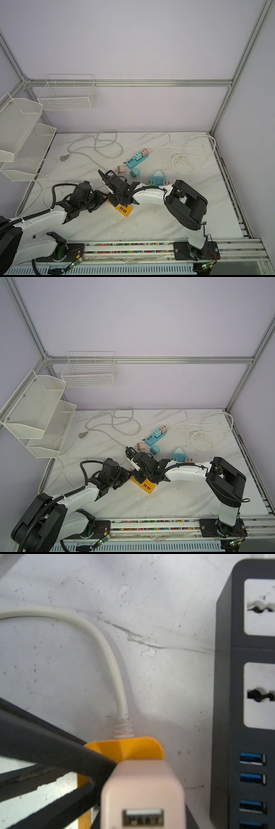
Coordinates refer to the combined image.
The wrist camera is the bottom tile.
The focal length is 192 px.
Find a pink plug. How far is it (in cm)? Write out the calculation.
Position in the image: (142, 818)
Endpoints: (100, 818), (185, 817)
Apparent size = sqrt((185 - 100)^2 + (818 - 817)^2) = 85 px
Real size: about 2.6 cm
Depth = focal length * real size / apparent size = 192 * 2.6 / 85 = 5.9 cm
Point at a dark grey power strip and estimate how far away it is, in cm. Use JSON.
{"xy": [270, 712], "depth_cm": 10.2}
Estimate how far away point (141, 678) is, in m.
0.143
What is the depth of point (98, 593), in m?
0.158
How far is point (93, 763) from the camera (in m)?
0.088
